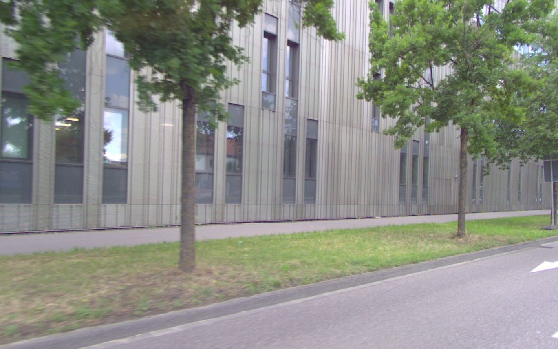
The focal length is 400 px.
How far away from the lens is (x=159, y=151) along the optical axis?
13223 millimetres

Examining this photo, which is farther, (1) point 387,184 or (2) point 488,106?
(1) point 387,184

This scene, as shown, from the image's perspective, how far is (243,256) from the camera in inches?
326

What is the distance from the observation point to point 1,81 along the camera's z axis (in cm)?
1035

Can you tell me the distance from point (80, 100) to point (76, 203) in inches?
308

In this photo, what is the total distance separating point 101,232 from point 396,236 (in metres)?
8.90

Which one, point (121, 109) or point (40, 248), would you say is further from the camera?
point (121, 109)

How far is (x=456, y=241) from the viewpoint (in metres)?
11.8

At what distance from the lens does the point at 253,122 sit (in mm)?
15913

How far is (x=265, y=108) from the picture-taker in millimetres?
16302

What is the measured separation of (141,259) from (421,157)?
2039cm

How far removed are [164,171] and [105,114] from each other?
2.48 metres

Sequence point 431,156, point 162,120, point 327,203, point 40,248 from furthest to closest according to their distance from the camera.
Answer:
point 431,156
point 327,203
point 162,120
point 40,248

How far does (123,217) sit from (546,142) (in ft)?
57.8

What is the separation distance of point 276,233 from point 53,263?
652cm

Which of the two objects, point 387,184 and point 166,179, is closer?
point 166,179

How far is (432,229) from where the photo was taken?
1515 cm

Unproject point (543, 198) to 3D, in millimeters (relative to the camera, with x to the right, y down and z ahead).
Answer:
(25490, 2248, 39862)

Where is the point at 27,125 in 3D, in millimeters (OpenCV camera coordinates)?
(-6822, -1272, 10845)

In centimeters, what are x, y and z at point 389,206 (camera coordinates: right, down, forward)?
(605, 167, 2232)

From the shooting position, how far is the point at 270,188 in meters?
16.5

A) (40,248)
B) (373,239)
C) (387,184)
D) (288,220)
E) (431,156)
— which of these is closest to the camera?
(40,248)

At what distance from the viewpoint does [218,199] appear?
1477cm
